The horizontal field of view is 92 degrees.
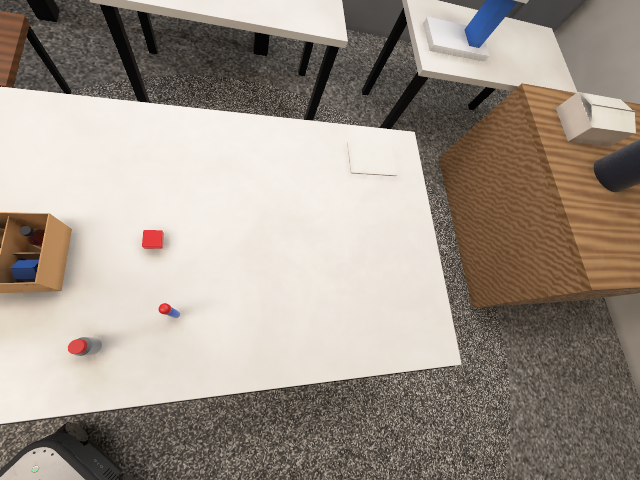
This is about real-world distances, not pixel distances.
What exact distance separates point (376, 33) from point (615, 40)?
1802 millimetres

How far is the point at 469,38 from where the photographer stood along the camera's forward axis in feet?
5.532

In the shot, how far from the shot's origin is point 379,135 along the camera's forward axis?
130.3 cm

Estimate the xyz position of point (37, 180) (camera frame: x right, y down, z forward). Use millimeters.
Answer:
(-832, -175, 909)

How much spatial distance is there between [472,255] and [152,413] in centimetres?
203.5

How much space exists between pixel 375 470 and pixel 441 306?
109.0 centimetres

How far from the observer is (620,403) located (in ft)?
7.042

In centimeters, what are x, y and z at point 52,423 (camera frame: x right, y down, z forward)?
(-116.3, 79.8, 134.3)

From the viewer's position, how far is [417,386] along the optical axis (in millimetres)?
1811

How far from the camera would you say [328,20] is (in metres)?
1.524

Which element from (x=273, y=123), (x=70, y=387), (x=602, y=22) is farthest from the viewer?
(x=602, y=22)

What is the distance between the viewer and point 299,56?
236.0 centimetres

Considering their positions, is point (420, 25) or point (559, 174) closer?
point (559, 174)

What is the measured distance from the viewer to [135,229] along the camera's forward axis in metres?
0.938

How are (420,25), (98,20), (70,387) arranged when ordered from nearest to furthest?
(70,387), (420,25), (98,20)

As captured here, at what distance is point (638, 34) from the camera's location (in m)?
2.210

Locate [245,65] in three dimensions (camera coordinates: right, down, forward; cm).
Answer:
(-53.1, -124.4, 220.1)

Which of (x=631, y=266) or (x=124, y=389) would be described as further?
(x=631, y=266)

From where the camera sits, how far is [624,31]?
2289 millimetres

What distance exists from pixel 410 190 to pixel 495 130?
1053 mm

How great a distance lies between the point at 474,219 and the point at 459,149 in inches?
20.63

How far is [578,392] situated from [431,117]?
2.241 metres

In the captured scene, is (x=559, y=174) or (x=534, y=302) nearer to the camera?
(x=559, y=174)
